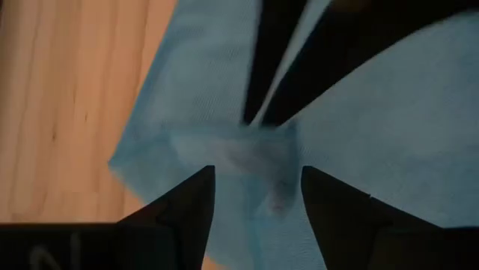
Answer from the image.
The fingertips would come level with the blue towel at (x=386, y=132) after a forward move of 0.077 metres.
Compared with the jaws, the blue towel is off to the right.
